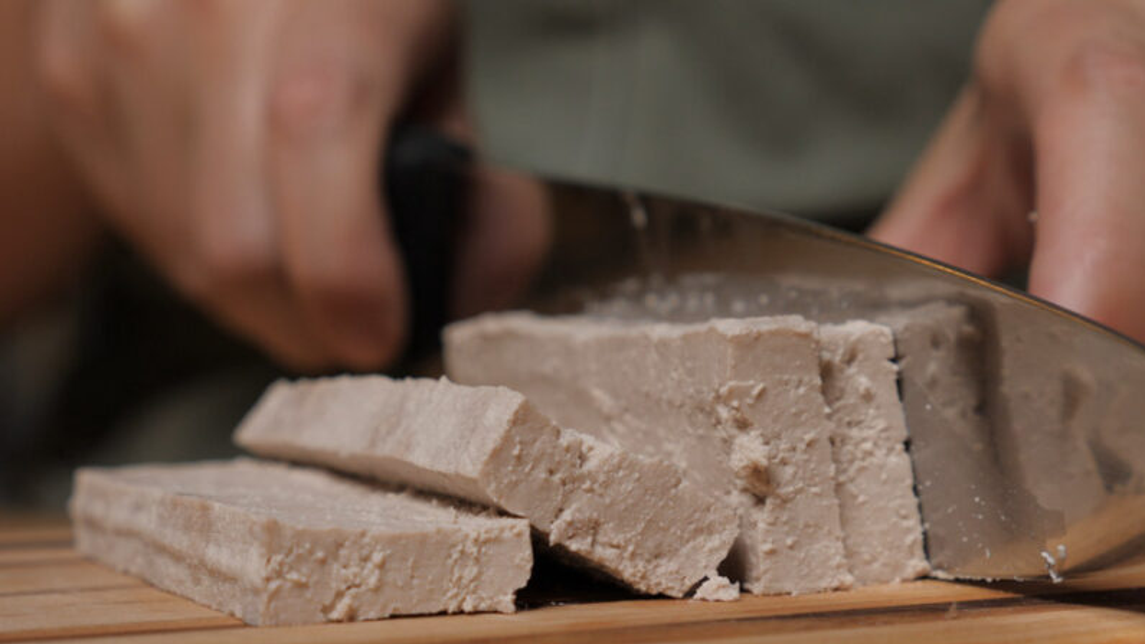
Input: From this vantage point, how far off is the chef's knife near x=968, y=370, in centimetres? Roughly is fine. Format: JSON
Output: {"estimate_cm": 27}
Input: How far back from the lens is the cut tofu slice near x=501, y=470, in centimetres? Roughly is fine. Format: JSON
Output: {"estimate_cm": 26}
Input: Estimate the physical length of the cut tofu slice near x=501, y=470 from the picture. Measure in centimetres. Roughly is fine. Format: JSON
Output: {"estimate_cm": 7}
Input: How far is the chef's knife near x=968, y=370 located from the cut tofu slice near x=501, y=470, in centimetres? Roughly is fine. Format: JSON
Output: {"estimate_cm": 7}
